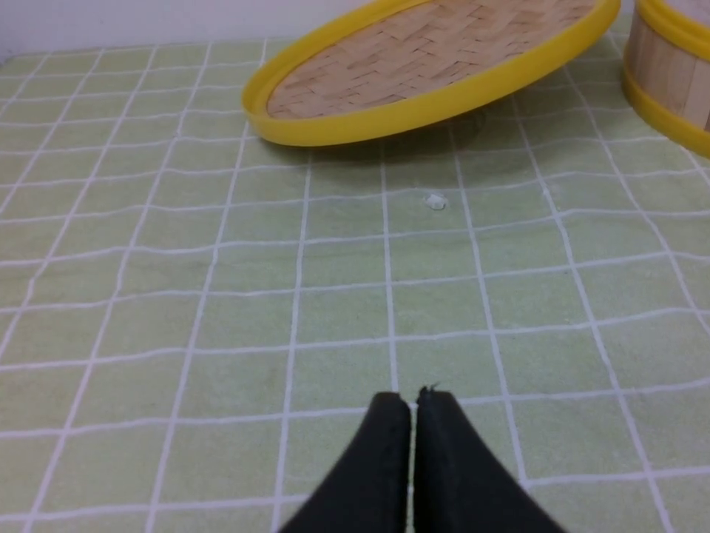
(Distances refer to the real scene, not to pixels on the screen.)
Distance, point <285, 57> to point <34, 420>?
About 33.9 cm.
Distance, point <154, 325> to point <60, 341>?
About 4.5 cm.
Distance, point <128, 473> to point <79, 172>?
About 25.5 cm.
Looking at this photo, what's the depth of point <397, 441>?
About 9.4 cm.
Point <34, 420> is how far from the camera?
About 30.3 cm.
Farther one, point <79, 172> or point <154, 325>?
Point <79, 172>.
